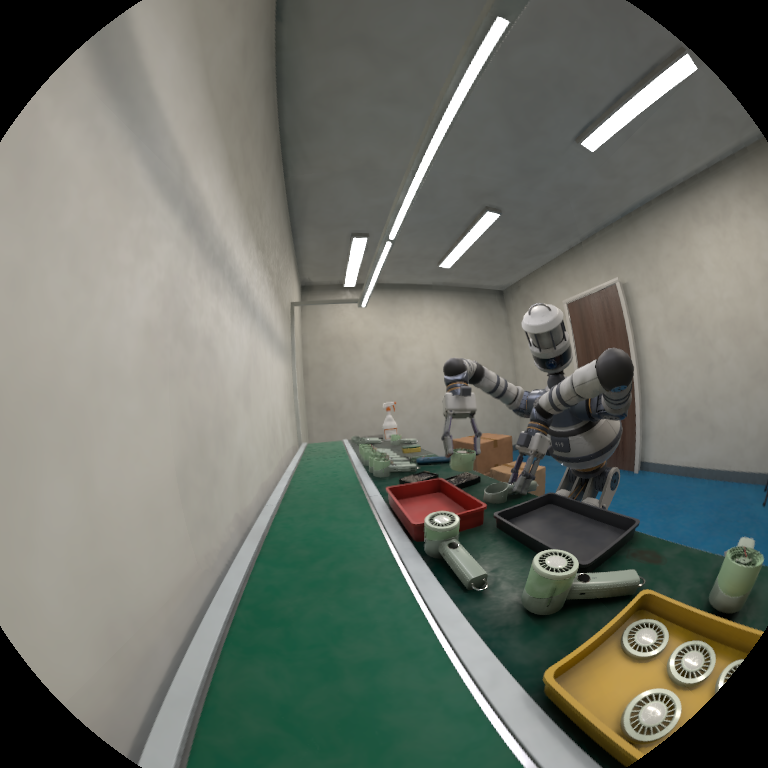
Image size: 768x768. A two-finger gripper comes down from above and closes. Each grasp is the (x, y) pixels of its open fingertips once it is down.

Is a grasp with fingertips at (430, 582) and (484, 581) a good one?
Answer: No

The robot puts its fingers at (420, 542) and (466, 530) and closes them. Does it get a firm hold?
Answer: Yes

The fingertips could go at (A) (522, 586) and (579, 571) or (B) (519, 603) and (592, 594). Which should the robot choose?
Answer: A

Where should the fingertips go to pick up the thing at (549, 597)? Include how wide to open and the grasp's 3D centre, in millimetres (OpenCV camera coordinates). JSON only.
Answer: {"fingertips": [[522, 582], [585, 570]], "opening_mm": 89, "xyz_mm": [215, 243, 236]}

